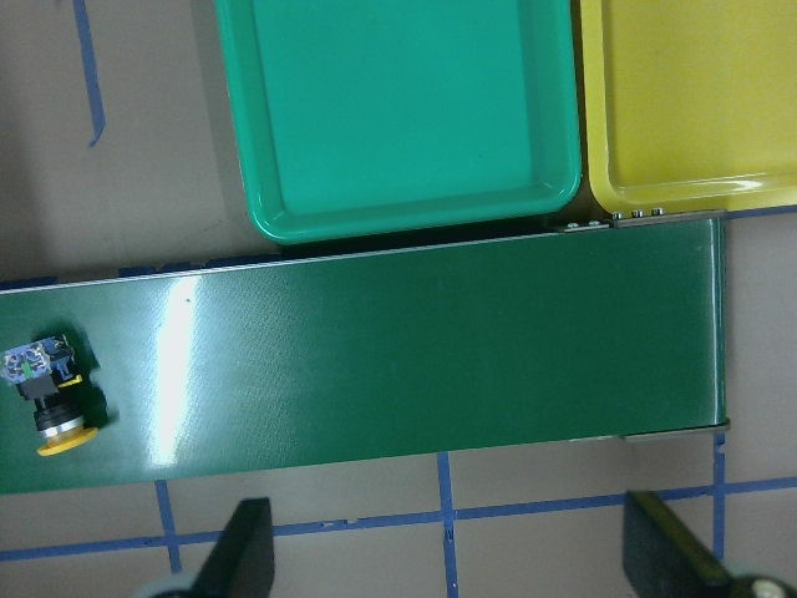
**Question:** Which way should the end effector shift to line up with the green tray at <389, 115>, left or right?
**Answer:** left

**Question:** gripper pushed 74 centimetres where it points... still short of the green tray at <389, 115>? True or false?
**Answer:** false

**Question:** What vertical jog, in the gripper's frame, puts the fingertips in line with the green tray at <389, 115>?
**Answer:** up: 16.7 centimetres

